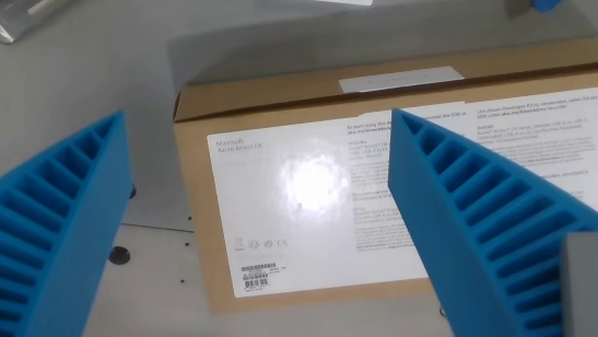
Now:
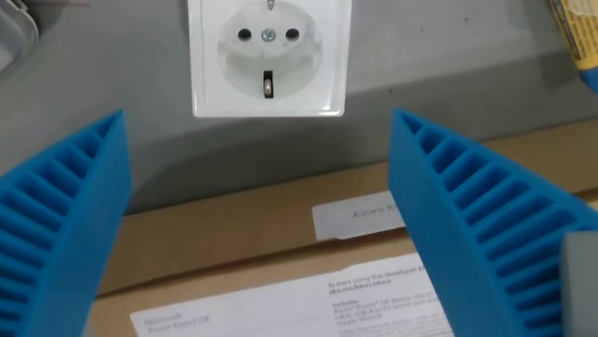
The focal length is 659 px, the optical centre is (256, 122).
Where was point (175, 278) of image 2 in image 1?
[242, 112]
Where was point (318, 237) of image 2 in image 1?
[345, 91]
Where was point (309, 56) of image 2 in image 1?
out of view
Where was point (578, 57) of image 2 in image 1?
out of view
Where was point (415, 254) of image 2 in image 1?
[409, 108]
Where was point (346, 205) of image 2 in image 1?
[363, 79]
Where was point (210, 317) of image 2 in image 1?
[262, 145]
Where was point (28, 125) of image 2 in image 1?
[141, 5]
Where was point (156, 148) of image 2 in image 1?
[228, 34]
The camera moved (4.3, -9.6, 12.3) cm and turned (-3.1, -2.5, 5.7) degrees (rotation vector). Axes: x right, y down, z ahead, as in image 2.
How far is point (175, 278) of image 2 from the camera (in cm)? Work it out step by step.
Match in image 1: (242, 112)
Lens distortion: small
With the camera's turn undone = (242, 112) rotated by (3.1, 2.5, -5.7) degrees = (268, 76)
Parallax in y = 76 - 278 = -202 px
Pixels from centre = 76 - 122 = -46 px
Depth = (focal length × move down - pixels from centre × move ahead) / parallax = (659 × (-9.6) - (-46) × 12.3) / (-202) = (-6326.4 - (-565.8)) / (-202) = -5760.6 / (-202) = 28.5 cm
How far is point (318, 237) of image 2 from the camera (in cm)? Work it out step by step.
Match in image 1: (345, 91)
Lens distortion: small
With the camera's turn undone = (345, 91) rotated by (3.1, 2.5, -5.7) degrees = (370, 45)
Parallax in y = 45 - 237 = -192 px
Pixels from centre = 45 - 122 = -77 px
Depth = (focal length × move down - pixels from centre × move ahead) / parallax = (659 × (-9.6) - (-77) × 12.3) / (-192) = (-6326.4 - (-947.1)) / (-192) = -5379.3 / (-192) = 28.0 cm
